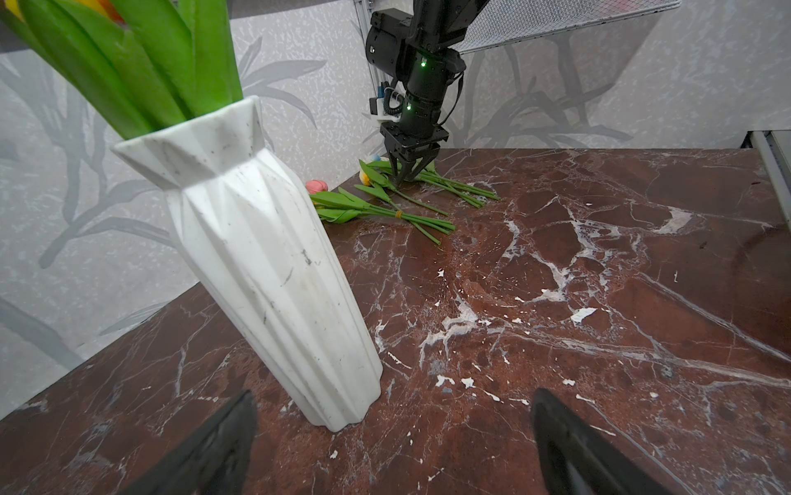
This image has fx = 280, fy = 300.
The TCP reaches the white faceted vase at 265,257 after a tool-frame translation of 2.8 inches left, 0.5 inches up and 3.0 inches forward.
